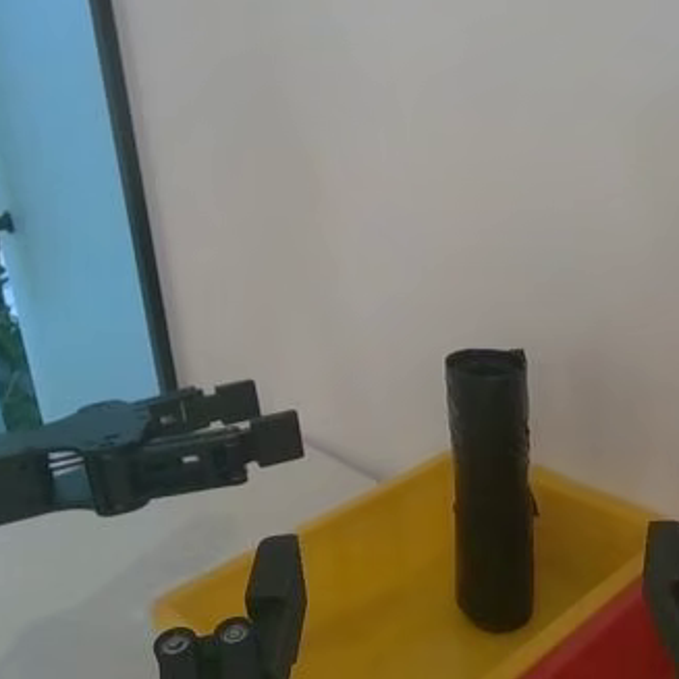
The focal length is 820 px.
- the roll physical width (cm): 4
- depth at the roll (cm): 44
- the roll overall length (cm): 16
